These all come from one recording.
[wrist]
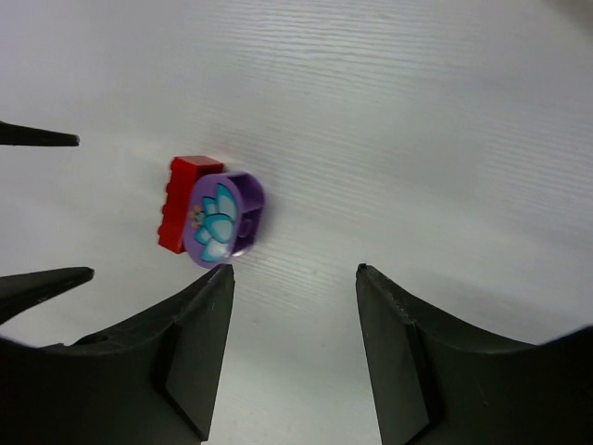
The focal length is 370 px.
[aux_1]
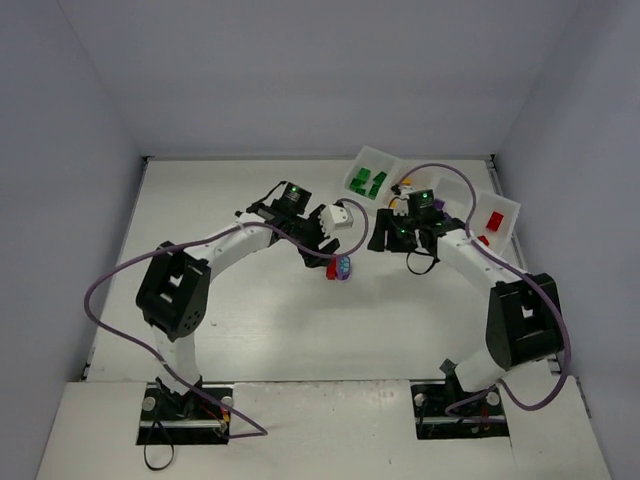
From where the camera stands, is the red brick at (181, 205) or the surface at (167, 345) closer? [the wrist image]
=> The surface at (167, 345).
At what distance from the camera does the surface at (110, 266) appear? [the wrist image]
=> 318 mm.
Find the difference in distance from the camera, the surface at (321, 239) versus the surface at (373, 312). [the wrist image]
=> 123 mm.
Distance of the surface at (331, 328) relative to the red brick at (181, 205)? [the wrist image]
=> 129 mm.
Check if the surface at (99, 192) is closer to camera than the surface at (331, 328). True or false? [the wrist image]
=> False.
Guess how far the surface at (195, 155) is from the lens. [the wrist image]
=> 262 mm.
